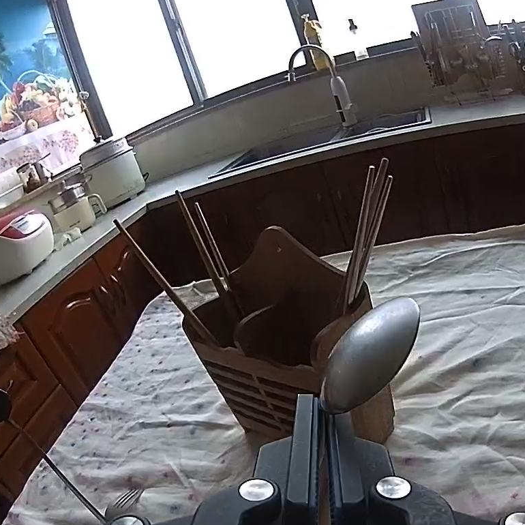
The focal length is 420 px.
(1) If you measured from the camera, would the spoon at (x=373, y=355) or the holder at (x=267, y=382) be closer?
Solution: The spoon
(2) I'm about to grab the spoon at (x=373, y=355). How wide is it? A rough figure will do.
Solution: Approximately 2 centimetres
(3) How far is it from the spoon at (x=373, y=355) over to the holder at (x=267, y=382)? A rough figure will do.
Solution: Approximately 22 centimetres
